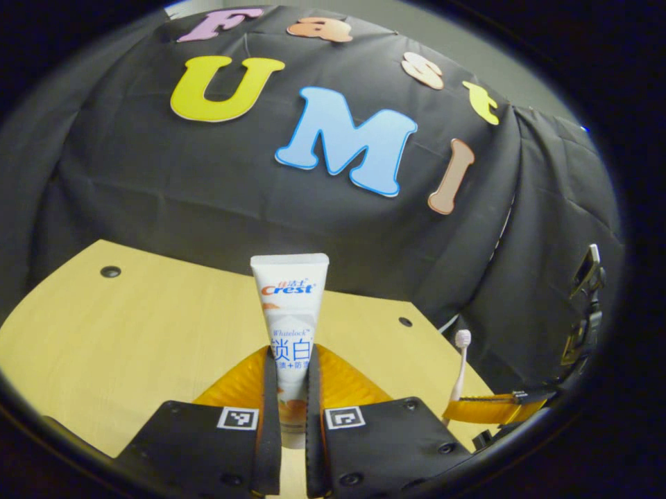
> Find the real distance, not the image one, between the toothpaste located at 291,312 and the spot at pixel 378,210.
The vector from the toothpaste located at 291,312 to the spot at pixel 378,210 has a length of 657 millimeters.
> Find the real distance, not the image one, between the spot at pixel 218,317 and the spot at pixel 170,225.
The vector from the spot at pixel 218,317 to the spot at pixel 170,225 has a length of 360 millimeters.
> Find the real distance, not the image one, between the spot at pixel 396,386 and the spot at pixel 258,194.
The vector from the spot at pixel 396,386 to the spot at pixel 258,194 has a length of 673 millimeters.
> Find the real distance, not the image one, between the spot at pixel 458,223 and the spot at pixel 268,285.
The vector from the spot at pixel 458,223 to the spot at pixel 268,285 has a length of 887 millimeters.
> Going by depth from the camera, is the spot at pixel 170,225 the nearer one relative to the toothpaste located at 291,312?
no
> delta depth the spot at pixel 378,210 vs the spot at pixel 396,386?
The depth offset of the spot at pixel 378,210 relative to the spot at pixel 396,386 is 291 millimeters.
